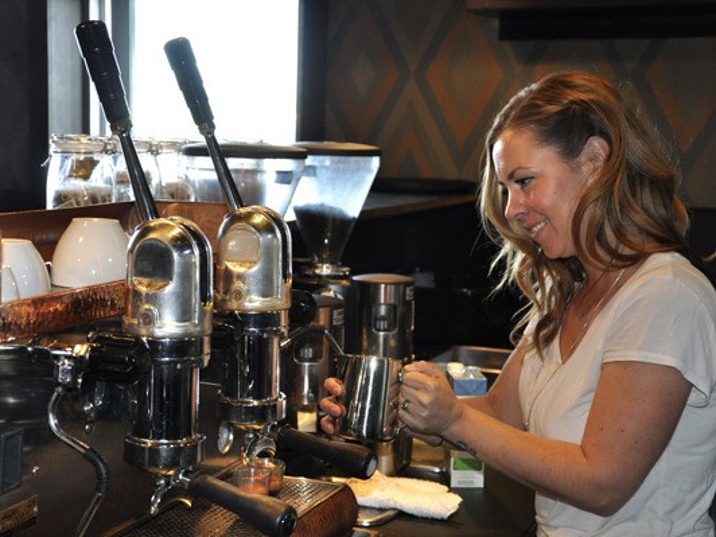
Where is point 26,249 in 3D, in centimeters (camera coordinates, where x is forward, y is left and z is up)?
(101, 30, 2)

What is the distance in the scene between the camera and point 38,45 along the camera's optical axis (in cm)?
306

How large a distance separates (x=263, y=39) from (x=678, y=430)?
10.4ft

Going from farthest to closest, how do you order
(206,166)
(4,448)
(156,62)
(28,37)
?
(156,62)
(28,37)
(206,166)
(4,448)

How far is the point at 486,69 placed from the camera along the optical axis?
173 inches

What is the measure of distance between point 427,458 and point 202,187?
0.60 metres

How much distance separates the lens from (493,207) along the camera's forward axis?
1667 millimetres

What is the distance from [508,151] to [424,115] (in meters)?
3.05

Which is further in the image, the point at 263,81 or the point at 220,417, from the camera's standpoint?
the point at 263,81

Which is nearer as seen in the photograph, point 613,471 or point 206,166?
point 613,471

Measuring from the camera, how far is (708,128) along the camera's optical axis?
4.06 metres

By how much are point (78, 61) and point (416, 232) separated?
1245mm

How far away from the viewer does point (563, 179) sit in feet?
4.78

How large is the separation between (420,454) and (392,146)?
2.77m

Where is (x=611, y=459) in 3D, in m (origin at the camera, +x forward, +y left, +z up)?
(1.33, -0.31, -0.23)

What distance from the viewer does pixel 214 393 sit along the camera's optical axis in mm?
1228

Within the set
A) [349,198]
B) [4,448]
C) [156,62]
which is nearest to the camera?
[4,448]

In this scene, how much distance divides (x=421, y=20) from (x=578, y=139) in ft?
10.2

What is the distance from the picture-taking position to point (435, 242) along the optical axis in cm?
368

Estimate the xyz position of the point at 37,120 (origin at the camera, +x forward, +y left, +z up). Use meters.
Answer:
(3.08, 0.90, 0.41)

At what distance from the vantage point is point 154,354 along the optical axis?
3.15ft

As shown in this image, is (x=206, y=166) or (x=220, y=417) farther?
(x=206, y=166)

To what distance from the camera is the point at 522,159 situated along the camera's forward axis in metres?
1.46
